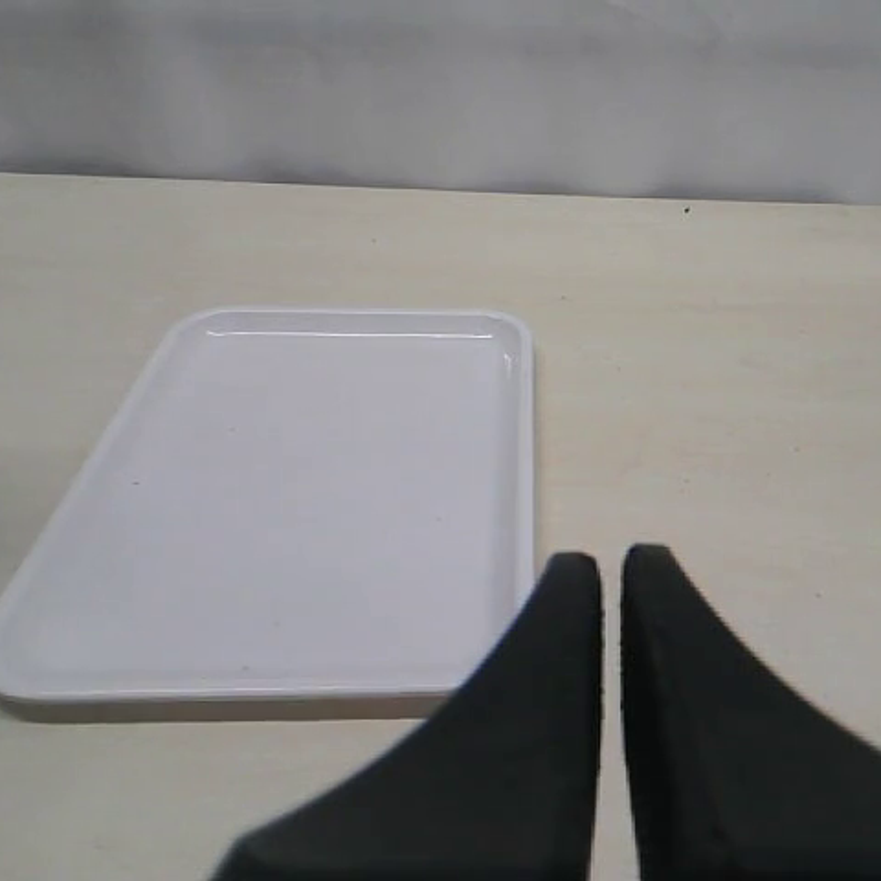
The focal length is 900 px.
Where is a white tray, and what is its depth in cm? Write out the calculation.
Pixel: (296, 514)
Opposite edges: (61, 506), (533, 506)
Span in the image = 533 - 61 = 472 px
Physical span ≈ 19.4 cm
Distance from the camera = focal length * physical span / span in the image = 900 * 19.4 / 472 = 37.0 cm
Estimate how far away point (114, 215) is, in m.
0.632
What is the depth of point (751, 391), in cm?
47.8
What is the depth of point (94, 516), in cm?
37.9
